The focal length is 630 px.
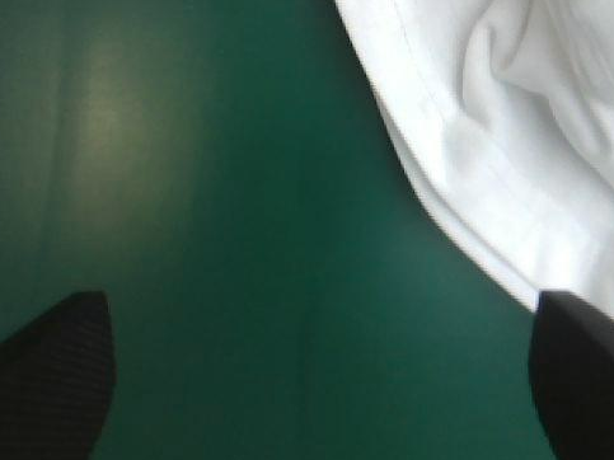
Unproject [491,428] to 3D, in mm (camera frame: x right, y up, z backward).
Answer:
(63, -67, -222)

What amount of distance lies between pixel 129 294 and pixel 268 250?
0.160ft

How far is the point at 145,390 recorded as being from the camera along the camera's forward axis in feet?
0.73

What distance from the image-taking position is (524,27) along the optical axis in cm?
18.0

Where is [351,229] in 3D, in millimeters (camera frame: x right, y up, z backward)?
(14, 0, -203)

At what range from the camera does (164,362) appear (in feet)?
0.72

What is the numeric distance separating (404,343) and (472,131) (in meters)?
0.07

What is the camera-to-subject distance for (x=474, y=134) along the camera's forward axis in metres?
0.19

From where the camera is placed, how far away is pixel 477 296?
207mm

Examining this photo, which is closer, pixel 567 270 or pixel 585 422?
pixel 585 422

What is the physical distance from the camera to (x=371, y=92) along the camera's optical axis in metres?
0.19

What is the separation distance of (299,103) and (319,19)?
26mm

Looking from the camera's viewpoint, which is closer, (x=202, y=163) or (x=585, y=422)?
(x=585, y=422)

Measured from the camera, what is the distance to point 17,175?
20.3 cm

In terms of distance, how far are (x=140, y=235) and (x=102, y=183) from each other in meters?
0.02

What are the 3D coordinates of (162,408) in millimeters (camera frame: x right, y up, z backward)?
(-49, -60, -224)

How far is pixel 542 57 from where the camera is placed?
7.17 inches

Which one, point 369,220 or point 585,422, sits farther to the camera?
point 369,220

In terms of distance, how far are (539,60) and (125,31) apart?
0.409 ft

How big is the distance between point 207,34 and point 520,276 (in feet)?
0.41

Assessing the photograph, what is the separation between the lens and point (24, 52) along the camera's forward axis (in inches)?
7.54
